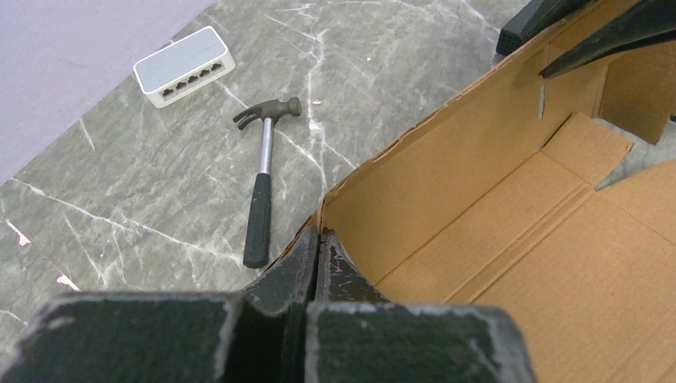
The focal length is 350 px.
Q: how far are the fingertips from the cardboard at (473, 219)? 14.4 centimetres
